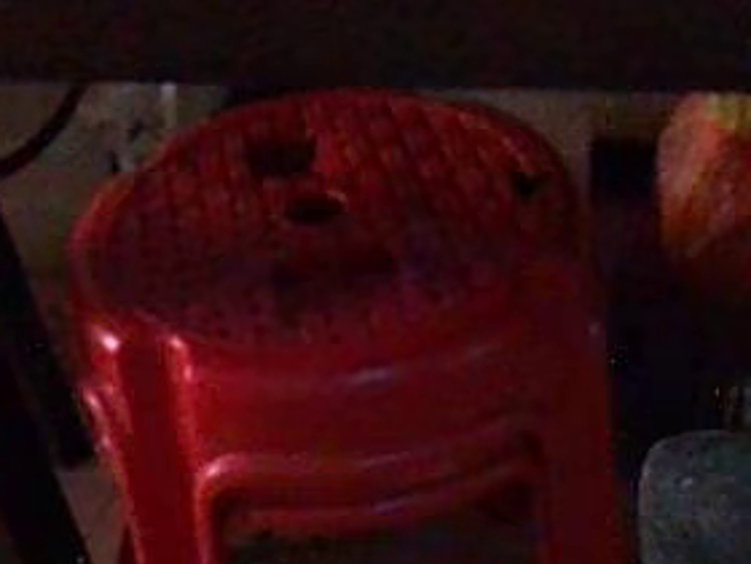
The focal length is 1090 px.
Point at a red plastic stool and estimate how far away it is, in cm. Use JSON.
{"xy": [341, 441], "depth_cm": 53.8}
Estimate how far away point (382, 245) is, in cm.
58.6
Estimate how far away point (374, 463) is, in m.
0.54
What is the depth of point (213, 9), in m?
0.38
